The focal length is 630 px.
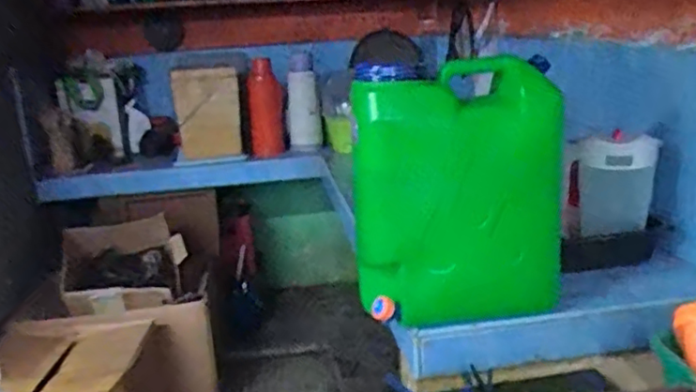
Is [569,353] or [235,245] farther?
[235,245]

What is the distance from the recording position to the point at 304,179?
2635 millimetres

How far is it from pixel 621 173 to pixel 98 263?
1765mm

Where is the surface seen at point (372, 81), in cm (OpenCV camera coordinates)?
(3.7, -16.9, 92.1)

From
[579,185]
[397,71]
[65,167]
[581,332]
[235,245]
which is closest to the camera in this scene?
[397,71]

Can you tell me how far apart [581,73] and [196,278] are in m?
1.475

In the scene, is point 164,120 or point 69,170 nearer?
point 69,170

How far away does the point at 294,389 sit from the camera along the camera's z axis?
7.503 ft

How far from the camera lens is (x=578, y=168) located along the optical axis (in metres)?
1.168

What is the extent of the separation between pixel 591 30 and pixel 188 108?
140.9 centimetres

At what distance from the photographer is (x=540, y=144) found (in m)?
0.956

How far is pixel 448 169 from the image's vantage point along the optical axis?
0.912m

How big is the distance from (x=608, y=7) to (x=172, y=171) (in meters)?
1.617

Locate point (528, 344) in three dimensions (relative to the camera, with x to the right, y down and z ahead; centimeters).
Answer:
(29.9, 24.6, 103.7)

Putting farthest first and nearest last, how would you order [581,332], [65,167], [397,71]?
[65,167]
[581,332]
[397,71]

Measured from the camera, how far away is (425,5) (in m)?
2.496

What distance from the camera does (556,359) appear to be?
1.043m

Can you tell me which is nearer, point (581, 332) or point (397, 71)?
point (397, 71)

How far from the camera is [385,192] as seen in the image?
3.144ft

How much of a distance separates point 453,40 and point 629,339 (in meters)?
1.553

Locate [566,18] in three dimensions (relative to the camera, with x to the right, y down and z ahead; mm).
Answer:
(551, -449, 1583)

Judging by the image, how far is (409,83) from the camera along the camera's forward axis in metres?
0.898

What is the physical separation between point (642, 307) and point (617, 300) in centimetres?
4.0
